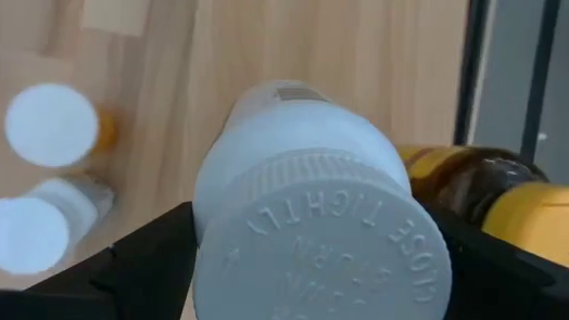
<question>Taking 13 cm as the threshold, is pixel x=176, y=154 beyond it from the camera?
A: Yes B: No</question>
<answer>A</answer>
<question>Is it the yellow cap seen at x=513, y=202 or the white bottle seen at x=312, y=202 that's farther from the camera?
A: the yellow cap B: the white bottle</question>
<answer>A</answer>
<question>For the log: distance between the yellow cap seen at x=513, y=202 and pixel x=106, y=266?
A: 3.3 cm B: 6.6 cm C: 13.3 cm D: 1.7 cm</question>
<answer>C</answer>
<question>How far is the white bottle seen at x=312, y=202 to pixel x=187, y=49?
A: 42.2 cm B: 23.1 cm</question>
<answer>B</answer>
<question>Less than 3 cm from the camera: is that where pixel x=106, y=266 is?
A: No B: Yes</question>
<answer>A</answer>
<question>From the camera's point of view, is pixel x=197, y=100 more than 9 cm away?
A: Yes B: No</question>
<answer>A</answer>
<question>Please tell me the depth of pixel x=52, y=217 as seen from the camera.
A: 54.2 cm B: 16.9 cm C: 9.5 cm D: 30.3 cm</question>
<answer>B</answer>
